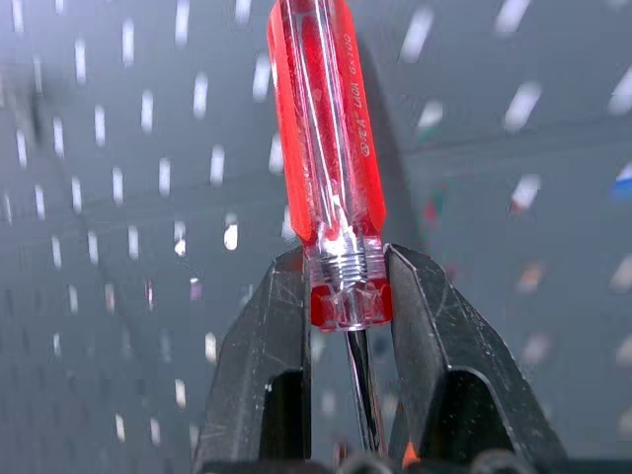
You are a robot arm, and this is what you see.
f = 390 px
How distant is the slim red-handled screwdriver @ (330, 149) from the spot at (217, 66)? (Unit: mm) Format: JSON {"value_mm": 63}
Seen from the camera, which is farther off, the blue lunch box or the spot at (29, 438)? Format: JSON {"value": null}
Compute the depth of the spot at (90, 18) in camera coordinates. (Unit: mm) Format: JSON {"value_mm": 147}
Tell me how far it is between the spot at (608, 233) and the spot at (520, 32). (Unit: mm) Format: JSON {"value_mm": 60}
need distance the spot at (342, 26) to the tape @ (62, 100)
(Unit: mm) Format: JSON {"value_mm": null}
